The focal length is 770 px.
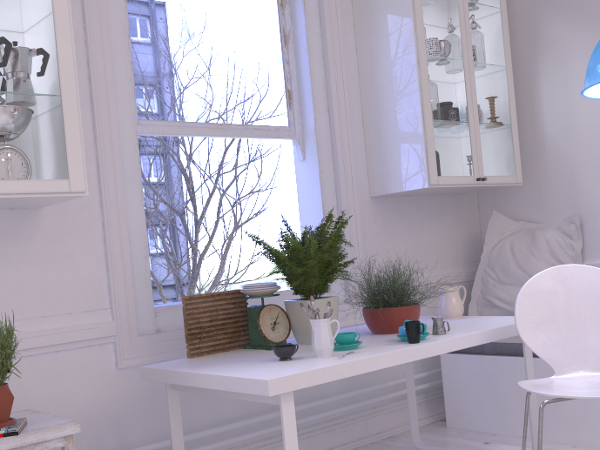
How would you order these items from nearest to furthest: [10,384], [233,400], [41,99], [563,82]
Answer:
1. [41,99]
2. [10,384]
3. [233,400]
4. [563,82]

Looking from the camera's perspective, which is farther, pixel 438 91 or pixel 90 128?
pixel 438 91

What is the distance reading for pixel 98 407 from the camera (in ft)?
9.67

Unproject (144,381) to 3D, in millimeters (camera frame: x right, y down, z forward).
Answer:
(-628, 635, 3090)

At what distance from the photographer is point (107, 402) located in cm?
297

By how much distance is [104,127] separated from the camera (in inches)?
121

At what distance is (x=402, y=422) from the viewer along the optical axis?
13.3 feet

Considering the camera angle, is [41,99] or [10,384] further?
[10,384]

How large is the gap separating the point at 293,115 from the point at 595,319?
181 cm

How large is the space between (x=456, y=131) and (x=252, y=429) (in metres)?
1.79

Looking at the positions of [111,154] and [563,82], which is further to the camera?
[563,82]

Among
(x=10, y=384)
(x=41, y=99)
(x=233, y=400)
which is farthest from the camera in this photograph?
(x=233, y=400)

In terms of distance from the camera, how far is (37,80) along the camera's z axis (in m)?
2.49

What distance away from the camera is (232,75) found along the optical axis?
3.73 meters

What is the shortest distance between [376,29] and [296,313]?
172 centimetres

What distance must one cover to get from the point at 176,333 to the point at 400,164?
57.2 inches

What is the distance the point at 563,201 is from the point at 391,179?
104 cm

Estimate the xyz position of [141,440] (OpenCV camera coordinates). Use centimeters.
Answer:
(-64, 87, 306)

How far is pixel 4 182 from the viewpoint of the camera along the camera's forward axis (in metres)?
2.39

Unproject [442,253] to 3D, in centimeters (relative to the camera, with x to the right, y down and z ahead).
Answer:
(81, 17, 443)

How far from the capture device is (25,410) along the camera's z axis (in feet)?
8.36

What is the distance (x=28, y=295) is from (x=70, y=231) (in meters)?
0.30

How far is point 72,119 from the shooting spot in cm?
256
